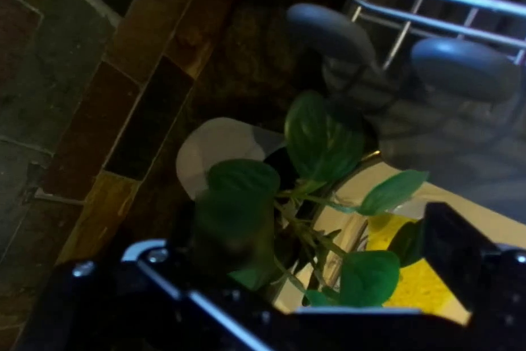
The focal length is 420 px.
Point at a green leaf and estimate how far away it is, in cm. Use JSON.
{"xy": [392, 193], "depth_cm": 19.2}
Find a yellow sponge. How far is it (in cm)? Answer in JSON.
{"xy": [422, 292], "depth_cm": 30.5}
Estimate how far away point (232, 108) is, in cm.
34.1
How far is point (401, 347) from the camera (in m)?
0.085
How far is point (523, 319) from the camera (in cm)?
8.5
